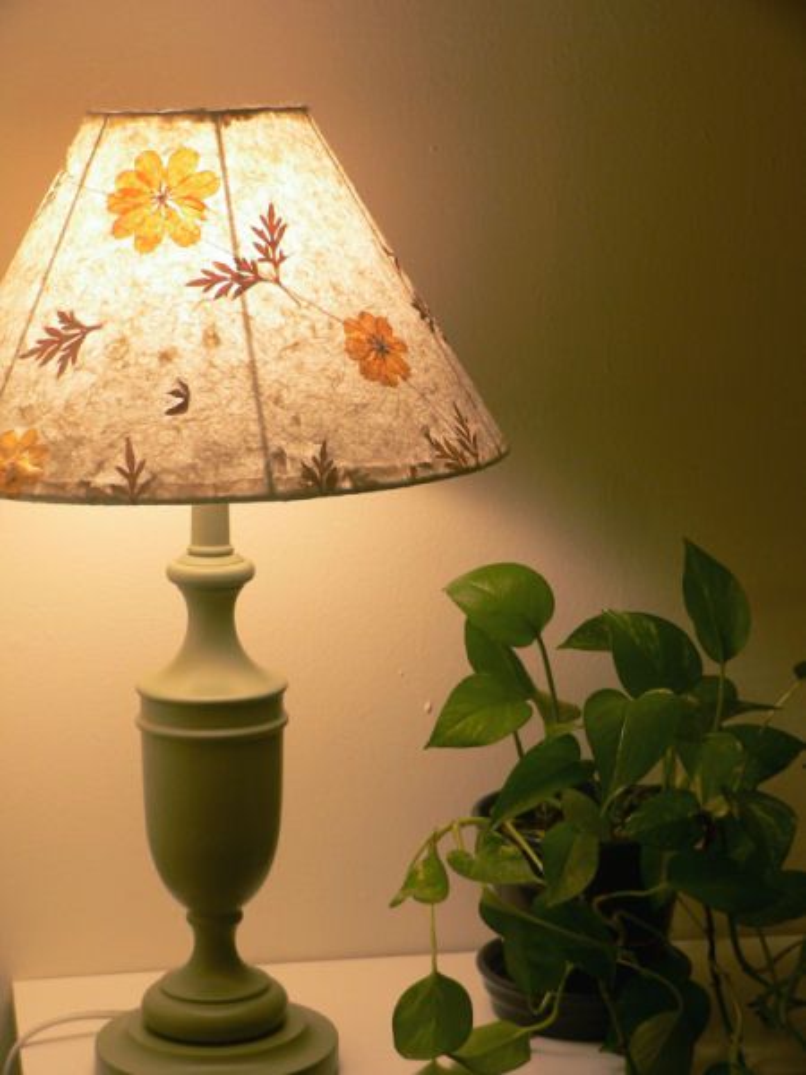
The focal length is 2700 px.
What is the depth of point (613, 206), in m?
1.81
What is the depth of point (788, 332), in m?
1.84
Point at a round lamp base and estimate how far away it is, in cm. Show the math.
Pixel: (221, 1059)
Opposite edges: (97, 1052), (337, 1047)
Apparent size = sqrt((337 - 97)**2 + (1052 - 1047)**2) = 240 px
Real size ~ 14.6 cm
Distance from the camera = focal length * real size / apparent size = 2700 * 14.6 / 240 = 164.2 cm
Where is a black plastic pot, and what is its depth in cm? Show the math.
Pixel: (579, 984)
Opposite edges: (525, 1025), (638, 844)
Apparent size = sqrt((638 - 525)**2 + (1025 - 844)**2) = 213 px
Real size ~ 13.2 cm
Distance from the camera = focal length * real size / apparent size = 2700 * 13.2 / 213 = 167.3 cm
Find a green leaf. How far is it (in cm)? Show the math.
Pixel: (715, 604)
Opposite edges: (692, 541), (733, 656)
Apparent size = sqrt((733 - 692)**2 + (656 - 541)**2) = 122 px
Real size ~ 7.3 cm
Distance from the camera = focal length * real size / apparent size = 2700 * 7.3 / 122 = 161.6 cm
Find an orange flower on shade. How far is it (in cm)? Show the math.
Pixel: (162, 199)
Opposite edges: (113, 233), (214, 172)
Apparent size = sqrt((214 - 113)**2 + (233 - 172)**2) = 118 px
Real size ~ 6.5 cm
Distance from the camera = focal length * real size / apparent size = 2700 * 6.5 / 118 = 148.7 cm
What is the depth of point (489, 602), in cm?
163.0
